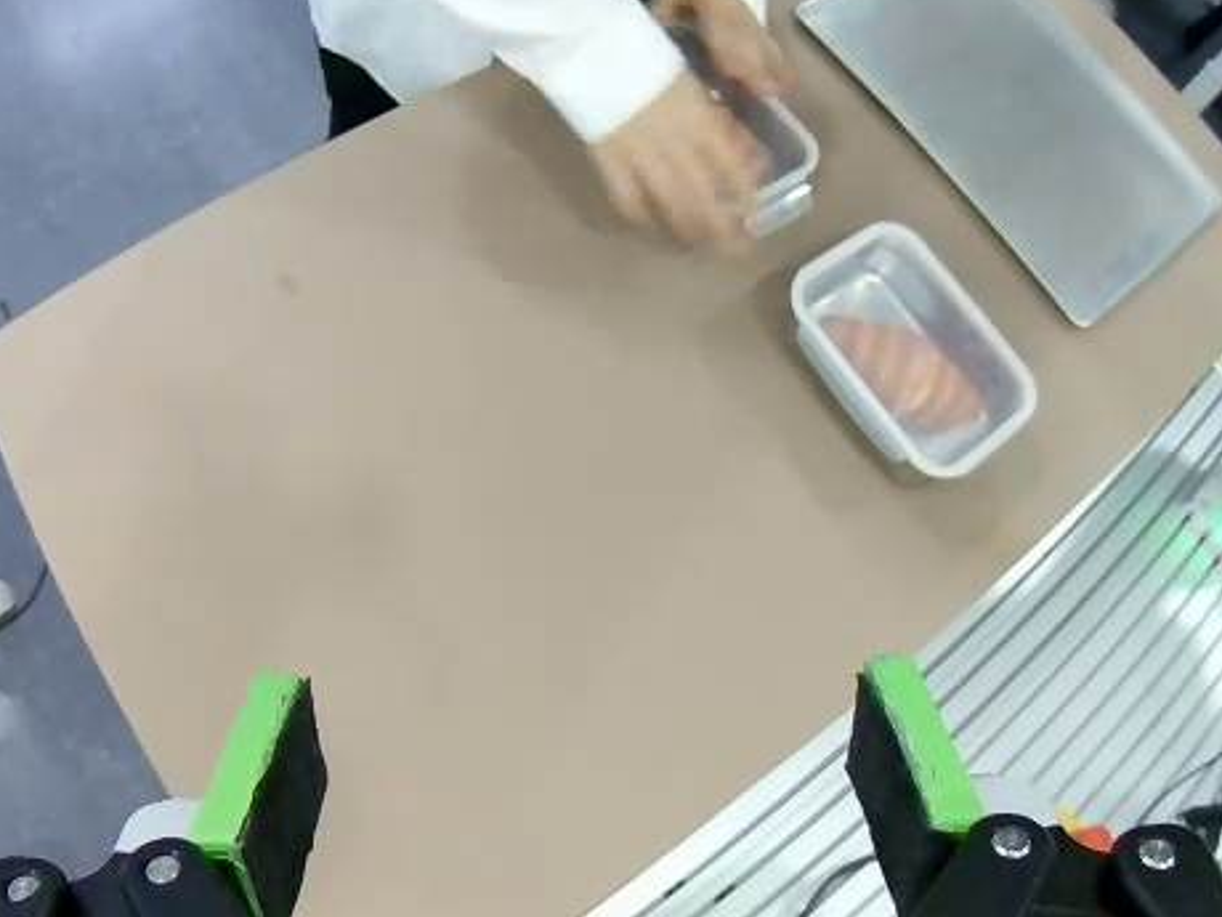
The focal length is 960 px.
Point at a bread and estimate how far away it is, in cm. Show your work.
Pixel: (901, 368)
Edges: (853, 319), (960, 426)
Span in pixels = √((960 − 853)² + (426 − 319)²) = 151 px
Actual span ≈ 11.9 cm
Distance from the camera = focal length × actual span ÷ span in pixels = 960 × 11.9 ÷ 151 = 75.7 cm
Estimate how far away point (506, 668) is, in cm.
63.0
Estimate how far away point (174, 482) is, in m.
0.645
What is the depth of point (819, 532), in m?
0.687
